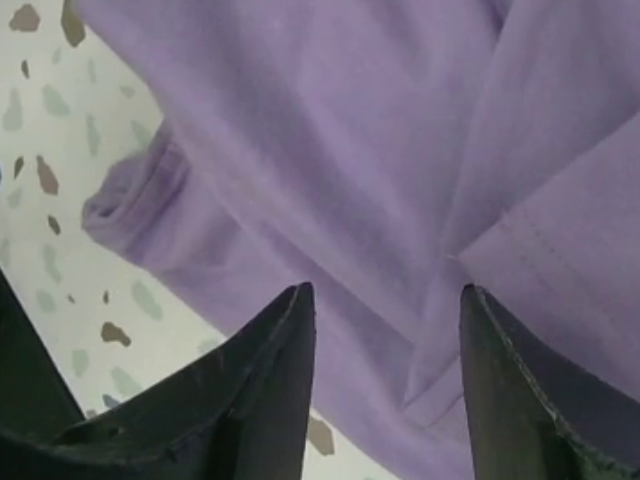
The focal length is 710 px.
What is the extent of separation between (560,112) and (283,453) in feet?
0.365

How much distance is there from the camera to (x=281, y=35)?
198 millimetres

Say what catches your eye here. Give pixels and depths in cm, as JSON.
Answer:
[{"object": "shirt", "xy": [396, 8], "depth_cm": 18.8}]

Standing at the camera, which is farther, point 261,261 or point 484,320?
point 261,261

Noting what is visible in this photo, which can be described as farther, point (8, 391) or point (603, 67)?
point (8, 391)

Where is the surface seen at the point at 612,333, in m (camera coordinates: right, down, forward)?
(0.069, 0.022, 0.161)

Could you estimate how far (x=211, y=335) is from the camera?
29.2 cm

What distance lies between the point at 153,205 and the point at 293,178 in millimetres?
83

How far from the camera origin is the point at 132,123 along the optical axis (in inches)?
11.83

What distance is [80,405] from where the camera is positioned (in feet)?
1.152

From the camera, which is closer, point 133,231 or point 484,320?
point 484,320

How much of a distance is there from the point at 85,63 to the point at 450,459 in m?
0.221

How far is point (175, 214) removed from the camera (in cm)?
26.1

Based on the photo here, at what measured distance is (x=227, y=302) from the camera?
0.276m

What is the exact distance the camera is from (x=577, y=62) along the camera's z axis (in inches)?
6.68

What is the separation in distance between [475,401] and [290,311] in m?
0.035

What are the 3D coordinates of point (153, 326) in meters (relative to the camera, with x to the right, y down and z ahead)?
(-0.070, 0.037, 0.311)

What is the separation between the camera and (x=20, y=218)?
356 mm
